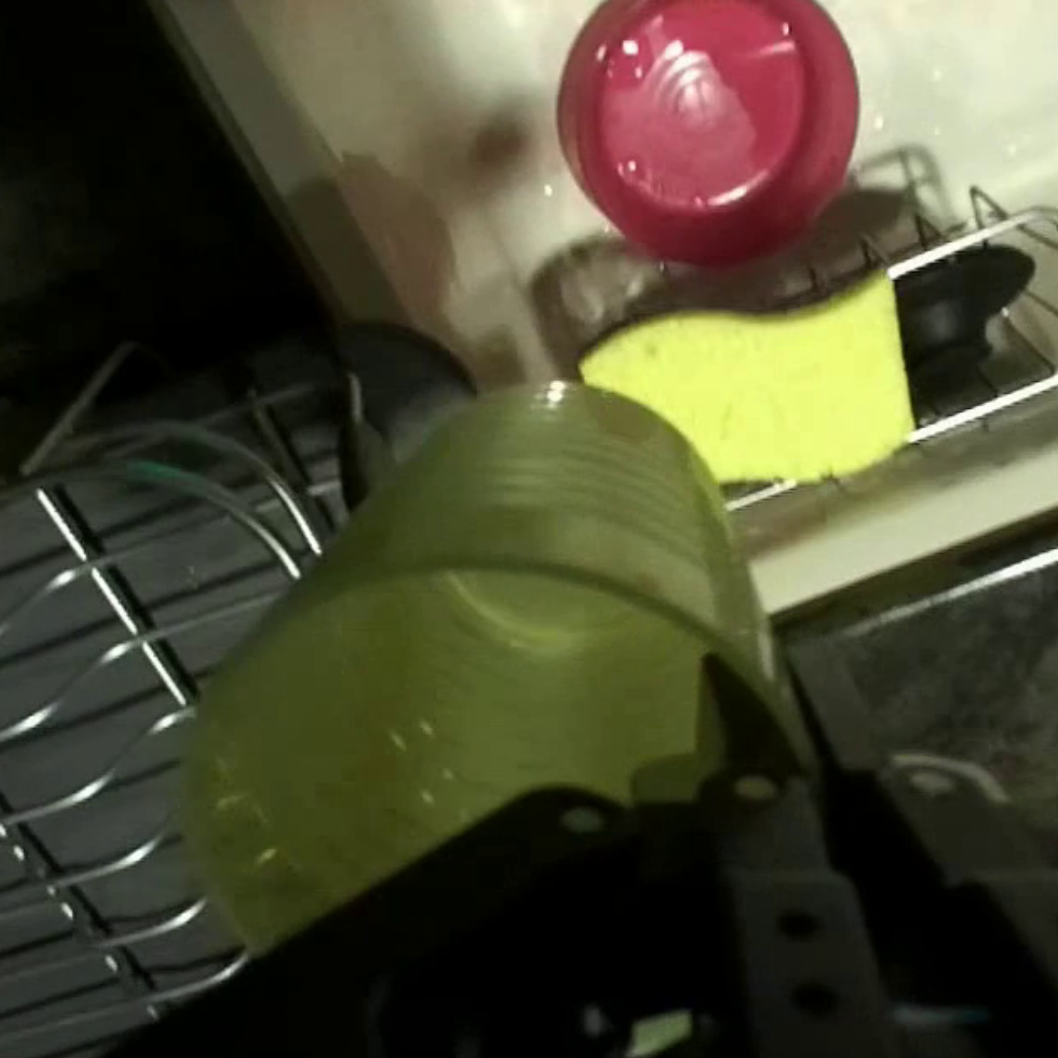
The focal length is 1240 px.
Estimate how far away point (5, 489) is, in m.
0.290
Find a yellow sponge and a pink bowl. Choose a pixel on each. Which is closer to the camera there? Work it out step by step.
Yellow sponge: at (780, 390), depth ≈ 45.7 cm
Pink bowl: at (706, 81), depth ≈ 54.6 cm
Comparison: 45.7 < 54.6
Closer: yellow sponge
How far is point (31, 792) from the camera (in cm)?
44.8
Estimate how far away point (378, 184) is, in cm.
44.6
